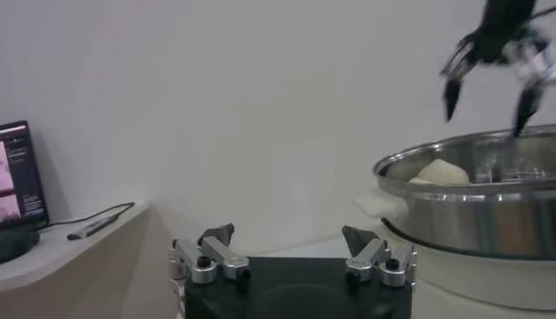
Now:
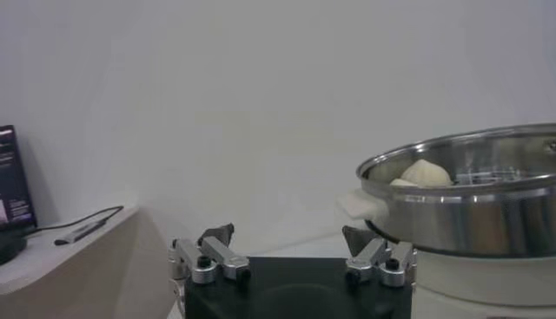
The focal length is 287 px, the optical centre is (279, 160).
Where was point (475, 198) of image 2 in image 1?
[500, 197]
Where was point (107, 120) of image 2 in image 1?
[119, 116]
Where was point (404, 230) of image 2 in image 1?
[423, 229]
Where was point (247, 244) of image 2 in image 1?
[256, 243]
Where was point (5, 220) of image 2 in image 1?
[18, 215]
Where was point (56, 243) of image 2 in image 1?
[68, 237]
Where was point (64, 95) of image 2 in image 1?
[78, 92]
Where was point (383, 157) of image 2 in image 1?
[400, 155]
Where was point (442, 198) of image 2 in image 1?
[464, 197]
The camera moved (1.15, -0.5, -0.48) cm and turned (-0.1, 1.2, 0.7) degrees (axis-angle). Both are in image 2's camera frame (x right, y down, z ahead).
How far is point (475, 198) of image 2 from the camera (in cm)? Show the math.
Match in image 1: (500, 197)
Lens distortion: small
Corrected for the turn = (500, 197) rotated by (0.1, -1.2, -0.7) degrees = (491, 193)
Disparity in x = 491 - 475 = 16 px
Pixels from centre = 491 - 279 = 212 px
Depth = (focal length × move right - pixels from centre × move ahead) / disparity = (287 × 1.15 - 212 × (-0.48)) / 16 = (330.05 - (-101.76)) / 16 = 431.81 / 16 = 27.0 cm
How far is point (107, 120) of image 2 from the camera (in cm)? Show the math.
Match in image 1: (119, 116)
Lens distortion: small
Corrected for the turn = (119, 116) rotated by (0.1, -1.2, -0.7) degrees = (110, 117)
Disparity in x = 110 - 107 = 3 px, too small to triangulate
Depth by eye ≈ 70.2 cm
